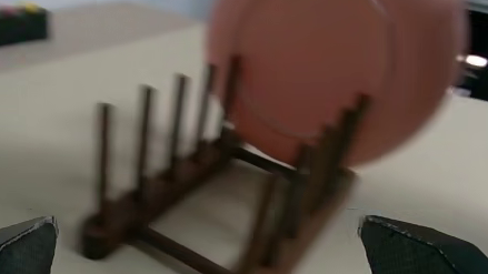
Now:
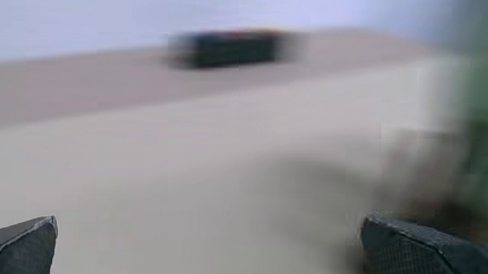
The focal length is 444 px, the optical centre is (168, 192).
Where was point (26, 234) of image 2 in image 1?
on the gripper
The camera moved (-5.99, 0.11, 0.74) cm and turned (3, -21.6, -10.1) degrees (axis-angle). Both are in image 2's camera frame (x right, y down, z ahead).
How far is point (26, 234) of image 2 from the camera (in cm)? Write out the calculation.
In image 1: it moves with the camera, so can't triangulate
Depth by eye ≈ 8.4 cm
